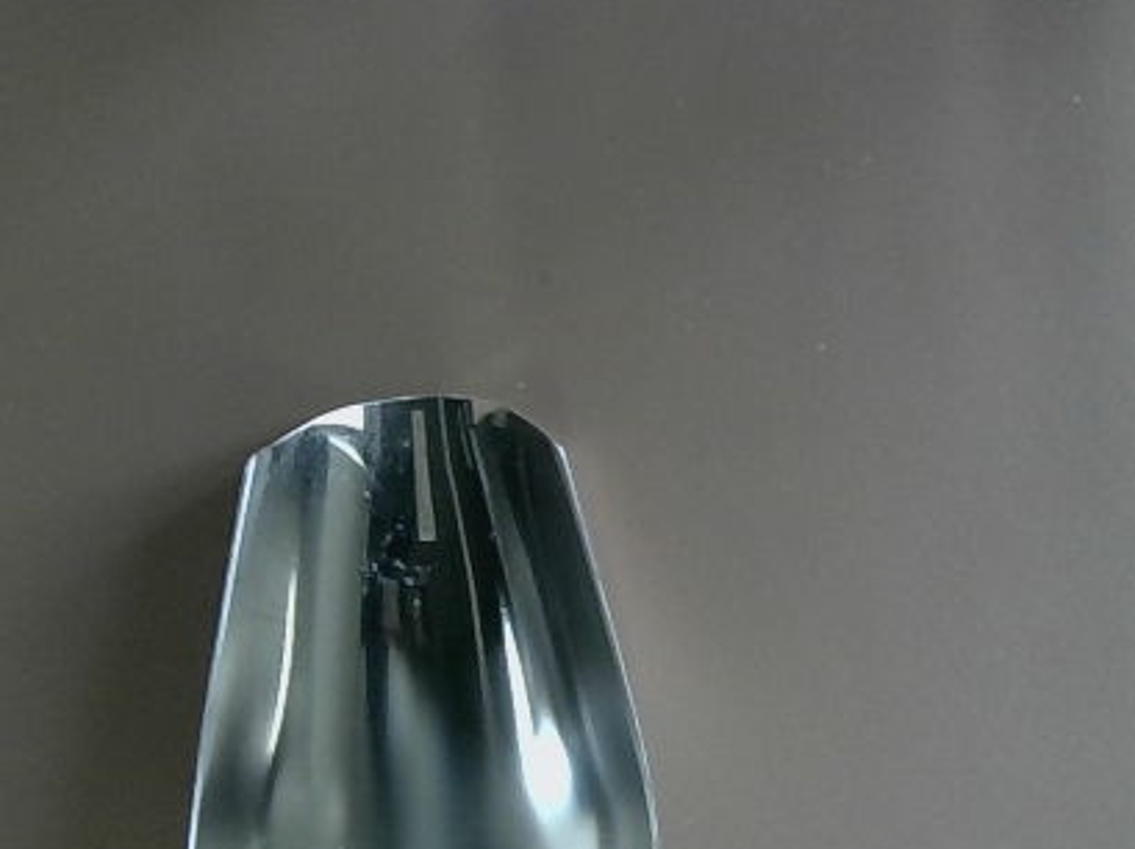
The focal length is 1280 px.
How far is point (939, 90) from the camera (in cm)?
29.8
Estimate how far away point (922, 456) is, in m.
0.302
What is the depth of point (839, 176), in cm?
29.9
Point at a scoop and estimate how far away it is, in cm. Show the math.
Location: (428, 836)
Opposite edges: (198, 765), (642, 765)
Span in the image = 642 - 198 = 444 px
Actual span: about 9.9 cm
Distance from the camera = focal length * actual span / span in the image = 1280 * 9.9 / 444 = 28.5 cm
